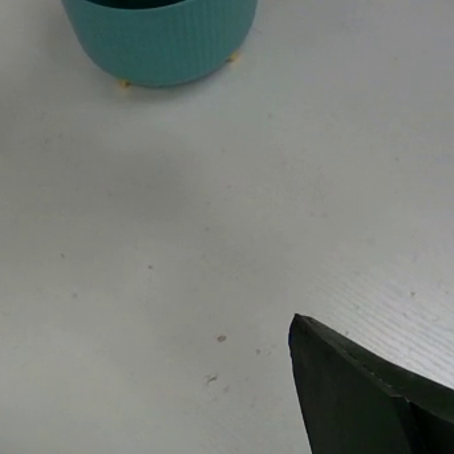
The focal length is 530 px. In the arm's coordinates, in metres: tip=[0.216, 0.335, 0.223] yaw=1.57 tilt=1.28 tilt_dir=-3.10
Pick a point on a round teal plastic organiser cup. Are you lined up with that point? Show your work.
Round teal plastic organiser cup: at (153, 27)
Spot straight below the gripper: (196, 415)
Error right in the picture ~ -0.012 m
Error up in the picture ~ 0.228 m
Picture right, in the arm's axes = (cos(yaw), sin(yaw)) = (cos(1.57), sin(1.57)) = (0.001, 1.000)
Picture up, in the arm's axes = (-sin(yaw), cos(yaw)) = (-1.000, 0.001)
Move = error right * picture right + error up * picture up = -0.012 * (0.001, 1.000) + 0.228 * (-1.000, 0.001) = (-0.228, -0.012) m
Target = tip + move = (0.216, 0.335) + (-0.228, -0.012) = (-0.012, 0.323) m
Distance to move = sqrt((-0.228)**2 + (-0.012)**2) = 0.228 m
Lined up (within 0.02 m)? 0.228 >= 0.02, so no
